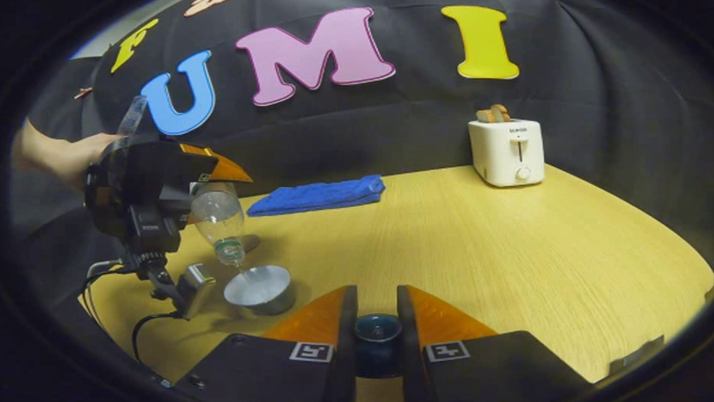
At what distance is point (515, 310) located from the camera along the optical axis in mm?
189

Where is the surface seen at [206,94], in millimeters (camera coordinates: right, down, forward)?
(-462, -359, 583)

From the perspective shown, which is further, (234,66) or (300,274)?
(234,66)

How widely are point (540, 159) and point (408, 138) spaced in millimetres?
354

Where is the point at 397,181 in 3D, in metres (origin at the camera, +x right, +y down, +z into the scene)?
(0.110, -0.061, 0.664)

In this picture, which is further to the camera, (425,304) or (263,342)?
(425,304)

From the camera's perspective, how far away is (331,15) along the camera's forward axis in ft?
1.539

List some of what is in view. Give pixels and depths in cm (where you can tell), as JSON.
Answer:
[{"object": "bottle", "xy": [219, 218]}, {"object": "teacup lid", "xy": [376, 328], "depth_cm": 10.2}, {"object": "cup", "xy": [258, 287]}]

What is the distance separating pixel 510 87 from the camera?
51.9 centimetres

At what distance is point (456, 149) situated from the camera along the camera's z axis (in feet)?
2.149

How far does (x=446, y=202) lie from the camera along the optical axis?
1.586ft

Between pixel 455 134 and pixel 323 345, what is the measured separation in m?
0.680

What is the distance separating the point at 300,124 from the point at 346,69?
21.0cm

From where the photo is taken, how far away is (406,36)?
0.488m

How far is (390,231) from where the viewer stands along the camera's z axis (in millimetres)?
425

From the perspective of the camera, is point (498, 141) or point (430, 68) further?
point (430, 68)

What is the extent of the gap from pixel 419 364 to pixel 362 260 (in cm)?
30.1

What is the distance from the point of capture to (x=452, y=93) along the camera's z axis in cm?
56.0
